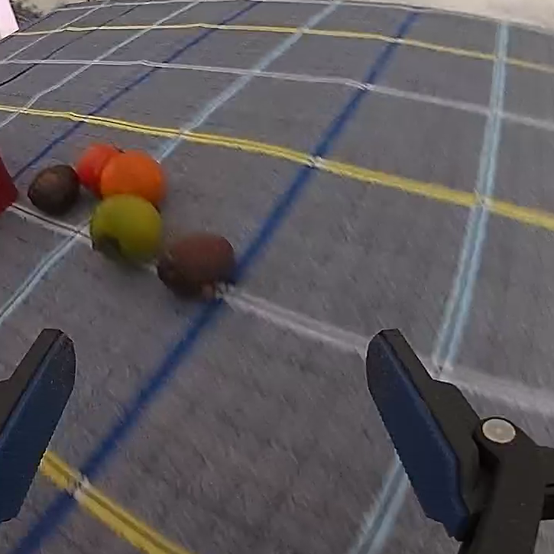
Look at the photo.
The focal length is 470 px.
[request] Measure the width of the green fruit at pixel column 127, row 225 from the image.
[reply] roughly 3.6 cm
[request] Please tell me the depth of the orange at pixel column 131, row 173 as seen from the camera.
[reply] roughly 26.2 cm
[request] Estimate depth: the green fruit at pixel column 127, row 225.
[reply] roughly 22.8 cm
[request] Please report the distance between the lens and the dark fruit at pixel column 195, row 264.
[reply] roughly 20.7 cm
